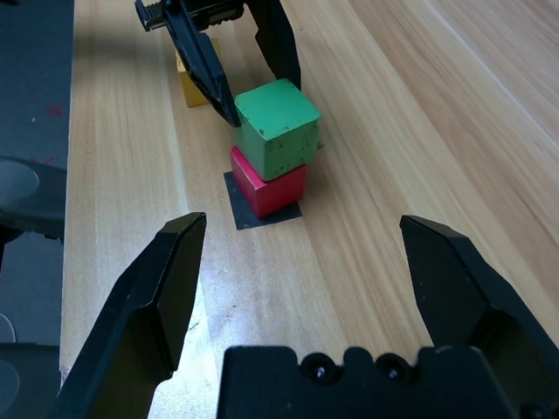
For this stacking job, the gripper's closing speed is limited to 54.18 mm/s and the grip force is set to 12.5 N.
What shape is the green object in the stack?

A cube

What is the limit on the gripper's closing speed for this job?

54.18 mm/s

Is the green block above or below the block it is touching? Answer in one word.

Above

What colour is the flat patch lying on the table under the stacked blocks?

The flat patch is black.

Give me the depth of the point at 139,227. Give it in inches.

Maybe 10.0 in.

